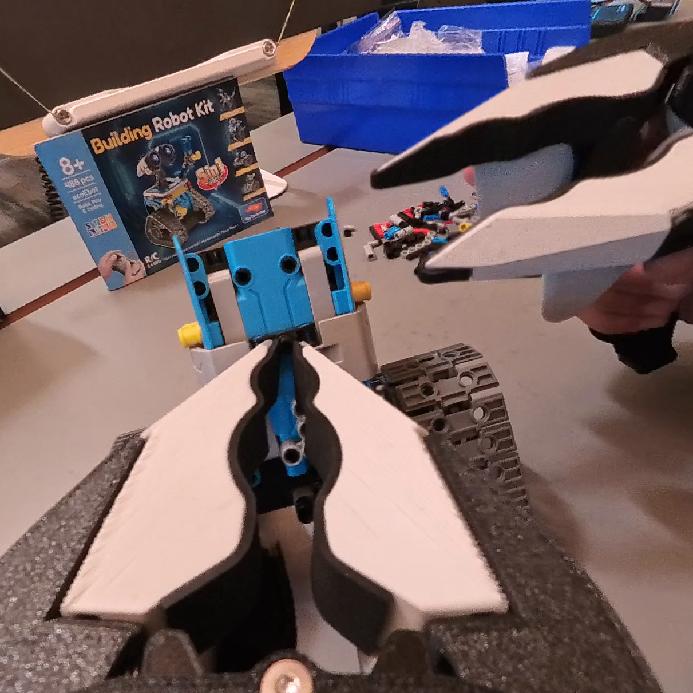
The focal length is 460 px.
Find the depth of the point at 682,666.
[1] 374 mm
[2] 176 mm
[2]
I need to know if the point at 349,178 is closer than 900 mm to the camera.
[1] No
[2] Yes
[2]
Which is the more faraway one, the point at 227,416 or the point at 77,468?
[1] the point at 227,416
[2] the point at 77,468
[2]
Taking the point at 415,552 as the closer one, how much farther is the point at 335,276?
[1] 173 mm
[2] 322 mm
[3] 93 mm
[3]
